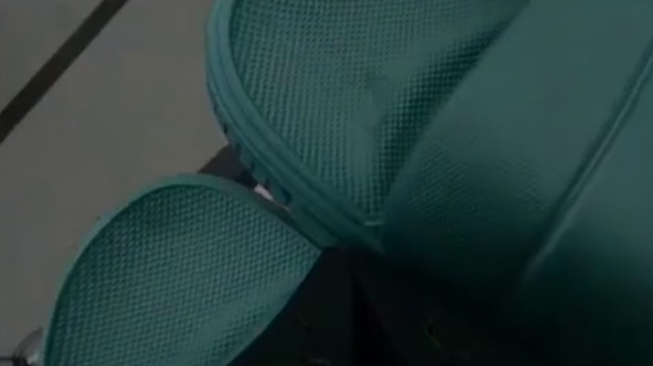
1. How far does the teal green rubber slide at (188, 270) sit to either side of the jaws?
1: 4.4 cm right 2: 4.4 cm left
2
2. Please tell me the depth of the teal green rubber slide at (188, 270) as seen from the camera.
1: 24.1 cm 2: 8.7 cm 3: 5.3 cm 4: 14.5 cm
4
